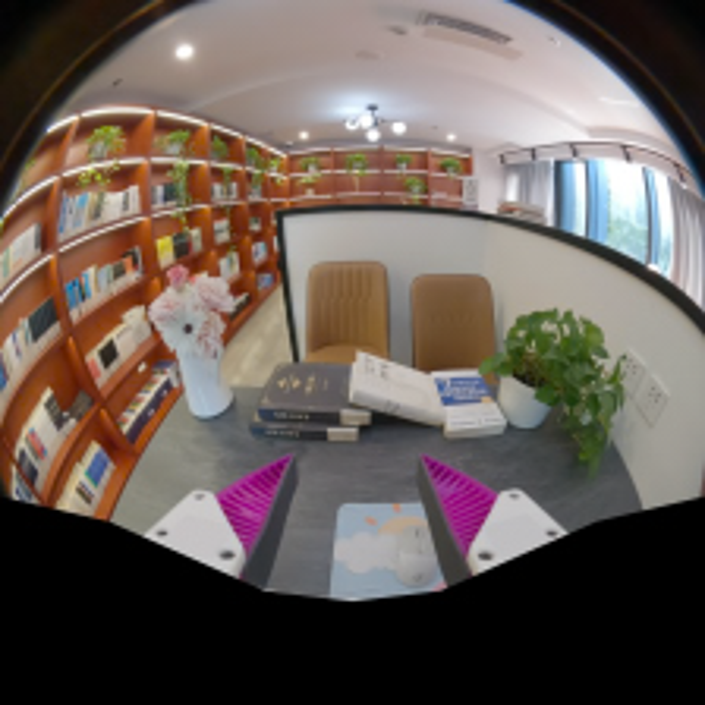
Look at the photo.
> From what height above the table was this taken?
44.4 cm
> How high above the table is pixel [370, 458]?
0.0 cm
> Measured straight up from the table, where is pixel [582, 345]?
24.5 cm
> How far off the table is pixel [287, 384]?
6.9 cm
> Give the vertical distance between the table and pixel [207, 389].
7.1 cm
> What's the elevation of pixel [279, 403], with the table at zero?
6.7 cm
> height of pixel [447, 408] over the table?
2.9 cm
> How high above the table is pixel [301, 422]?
3.5 cm
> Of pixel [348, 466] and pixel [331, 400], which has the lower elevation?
pixel [348, 466]
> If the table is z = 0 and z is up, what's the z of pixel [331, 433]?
2.0 cm
